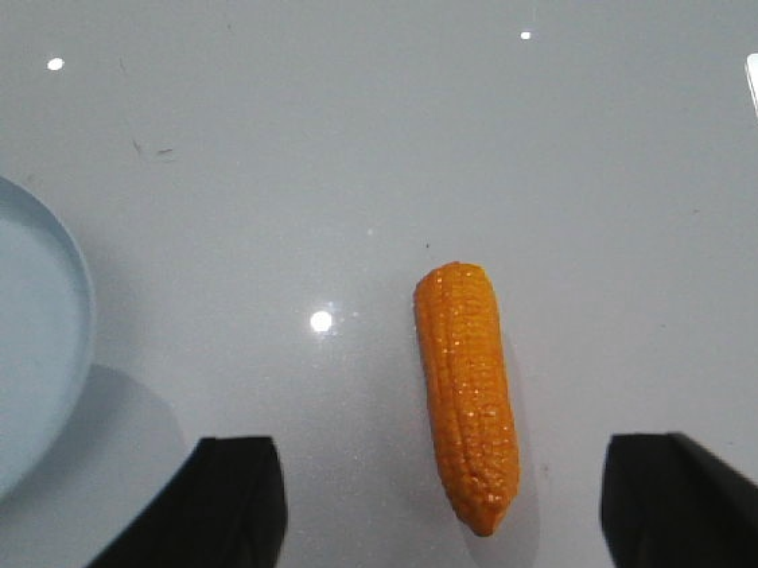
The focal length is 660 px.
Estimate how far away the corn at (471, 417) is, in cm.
32.3
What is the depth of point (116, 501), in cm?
33.1
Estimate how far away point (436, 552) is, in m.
0.310
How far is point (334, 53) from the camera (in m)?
0.499
